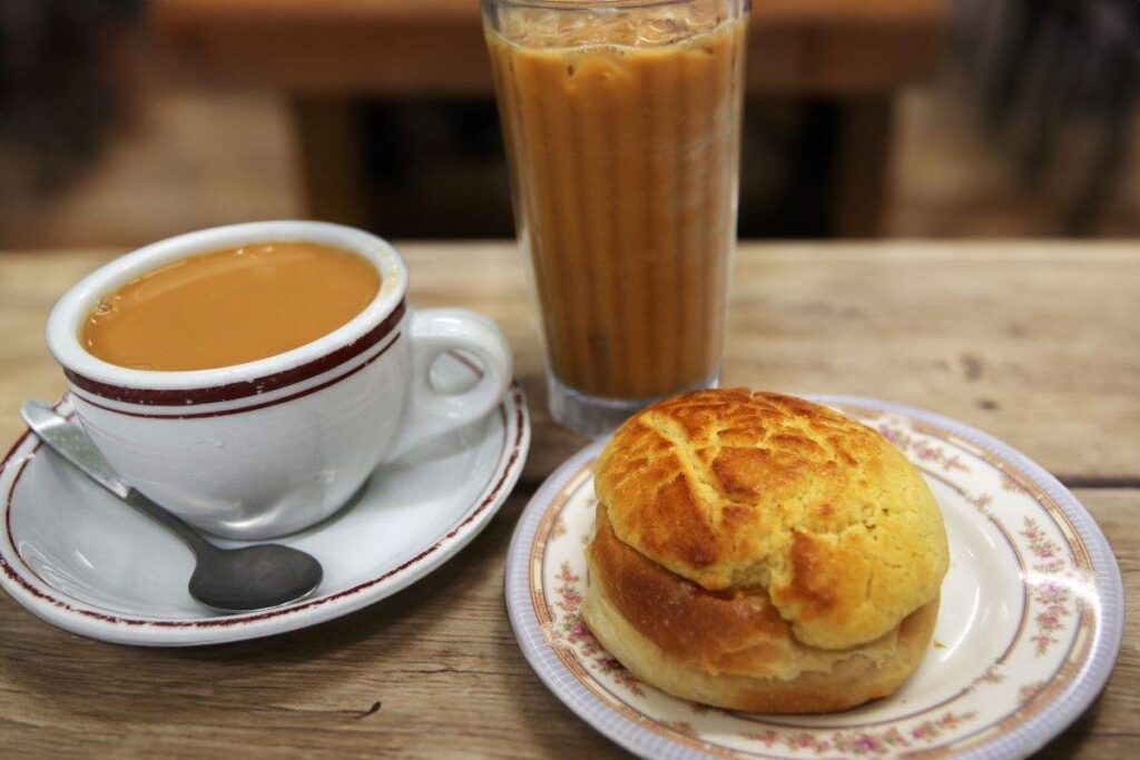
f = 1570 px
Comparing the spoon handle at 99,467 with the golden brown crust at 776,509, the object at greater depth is the spoon handle.
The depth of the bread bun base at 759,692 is 367mm.
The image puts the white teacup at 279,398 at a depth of 409mm.
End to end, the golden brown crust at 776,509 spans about 88mm.
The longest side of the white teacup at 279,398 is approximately 118mm.
